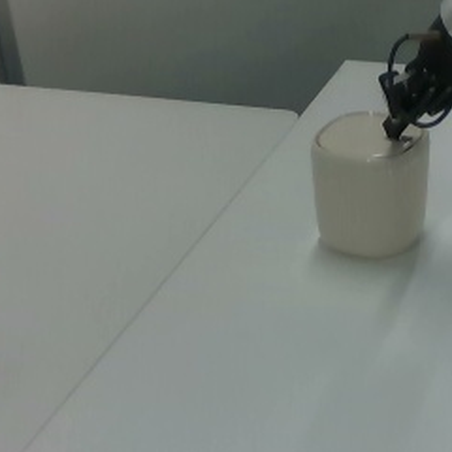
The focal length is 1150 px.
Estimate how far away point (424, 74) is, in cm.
123.7
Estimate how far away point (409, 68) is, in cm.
124.7
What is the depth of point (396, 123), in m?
1.327
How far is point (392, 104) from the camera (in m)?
1.271
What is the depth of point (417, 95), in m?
1.273
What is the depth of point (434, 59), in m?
1.214
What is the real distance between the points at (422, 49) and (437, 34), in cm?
2.8
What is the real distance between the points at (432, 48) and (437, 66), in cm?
2.0
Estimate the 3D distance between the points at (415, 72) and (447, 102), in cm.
8.4
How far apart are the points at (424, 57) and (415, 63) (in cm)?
1.7
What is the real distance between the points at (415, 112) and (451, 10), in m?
0.163
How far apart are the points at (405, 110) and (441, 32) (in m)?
0.119
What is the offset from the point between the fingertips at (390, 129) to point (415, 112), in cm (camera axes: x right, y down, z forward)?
2.4, -1.1, -3.8
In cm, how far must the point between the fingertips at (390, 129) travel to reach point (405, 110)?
5.4
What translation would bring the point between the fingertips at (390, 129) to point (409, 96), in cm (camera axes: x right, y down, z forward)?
1.5, -2.2, -6.4
